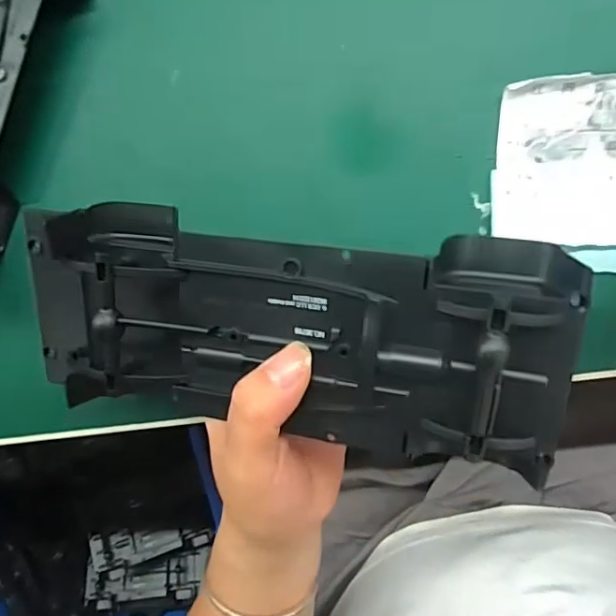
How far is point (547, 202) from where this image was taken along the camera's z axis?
225 mm

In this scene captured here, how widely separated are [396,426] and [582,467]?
0.26 metres

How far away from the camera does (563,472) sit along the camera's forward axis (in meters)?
0.36

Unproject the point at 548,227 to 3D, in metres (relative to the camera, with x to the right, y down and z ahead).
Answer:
(0.099, -0.032, 0.223)

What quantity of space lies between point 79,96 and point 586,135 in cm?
21.8

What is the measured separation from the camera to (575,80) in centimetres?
22.0

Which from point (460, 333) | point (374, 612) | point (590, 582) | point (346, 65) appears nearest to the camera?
point (460, 333)

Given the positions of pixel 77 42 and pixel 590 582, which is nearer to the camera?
pixel 77 42

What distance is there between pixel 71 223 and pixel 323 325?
95mm

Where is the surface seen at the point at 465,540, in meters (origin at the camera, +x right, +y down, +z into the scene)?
(0.100, 0.148, 0.332)

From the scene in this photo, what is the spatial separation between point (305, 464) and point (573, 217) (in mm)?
149

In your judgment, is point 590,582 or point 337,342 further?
point 590,582

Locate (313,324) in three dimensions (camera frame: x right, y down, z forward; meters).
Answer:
(0.002, 0.006, 0.176)

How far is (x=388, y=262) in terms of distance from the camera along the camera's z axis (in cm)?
16.3

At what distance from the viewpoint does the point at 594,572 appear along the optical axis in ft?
0.98

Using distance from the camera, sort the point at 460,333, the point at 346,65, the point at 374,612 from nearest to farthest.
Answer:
1. the point at 460,333
2. the point at 346,65
3. the point at 374,612

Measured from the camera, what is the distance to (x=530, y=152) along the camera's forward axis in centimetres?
22.7

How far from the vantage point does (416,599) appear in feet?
1.05

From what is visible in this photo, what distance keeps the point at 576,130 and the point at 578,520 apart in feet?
0.82

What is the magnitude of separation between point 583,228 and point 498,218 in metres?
0.03

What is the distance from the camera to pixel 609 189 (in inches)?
8.75

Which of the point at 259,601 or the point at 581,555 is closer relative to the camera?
the point at 259,601

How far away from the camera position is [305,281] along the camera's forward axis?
173 mm
